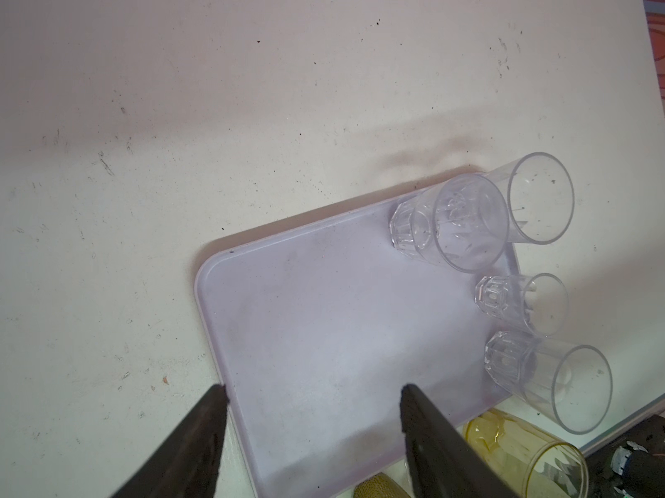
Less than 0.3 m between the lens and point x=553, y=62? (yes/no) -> No
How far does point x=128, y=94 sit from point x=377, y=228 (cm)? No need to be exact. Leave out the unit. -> 28
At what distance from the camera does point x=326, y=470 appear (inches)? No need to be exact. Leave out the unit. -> 12
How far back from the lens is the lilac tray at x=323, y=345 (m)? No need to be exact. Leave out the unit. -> 0.31
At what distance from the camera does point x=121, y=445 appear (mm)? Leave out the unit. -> 250
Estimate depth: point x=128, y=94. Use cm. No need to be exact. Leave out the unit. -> 25
